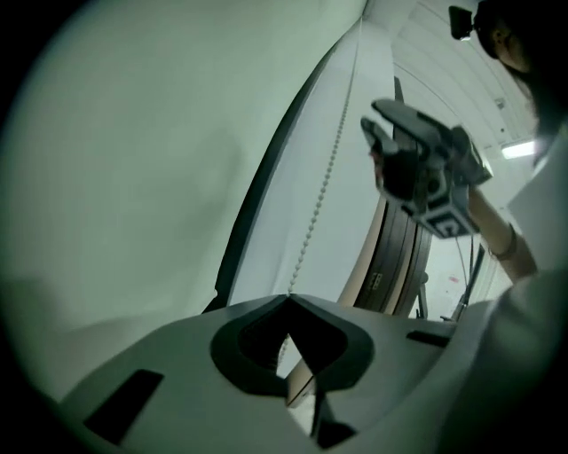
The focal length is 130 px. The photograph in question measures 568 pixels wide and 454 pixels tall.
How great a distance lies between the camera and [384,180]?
136 mm

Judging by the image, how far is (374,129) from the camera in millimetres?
131

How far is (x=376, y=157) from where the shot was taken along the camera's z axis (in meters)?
0.143

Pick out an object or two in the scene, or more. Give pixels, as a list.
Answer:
- beads (324, 187)

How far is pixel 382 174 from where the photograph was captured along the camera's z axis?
5.39 inches

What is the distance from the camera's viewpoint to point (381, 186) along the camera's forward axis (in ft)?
0.467

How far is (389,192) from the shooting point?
0.137m
